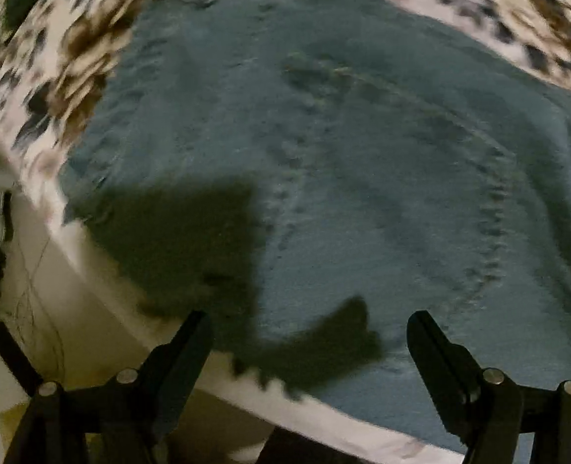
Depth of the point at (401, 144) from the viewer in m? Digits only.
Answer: 0.127
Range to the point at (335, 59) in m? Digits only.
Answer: 0.131
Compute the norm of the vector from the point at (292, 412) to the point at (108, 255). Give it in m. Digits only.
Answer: 0.138
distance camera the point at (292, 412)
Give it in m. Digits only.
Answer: 0.146
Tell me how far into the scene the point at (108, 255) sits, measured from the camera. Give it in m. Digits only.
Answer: 0.158
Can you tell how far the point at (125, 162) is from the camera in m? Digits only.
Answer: 0.149
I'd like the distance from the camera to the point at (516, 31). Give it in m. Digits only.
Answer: 0.119
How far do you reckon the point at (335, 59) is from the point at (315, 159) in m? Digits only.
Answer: 0.054
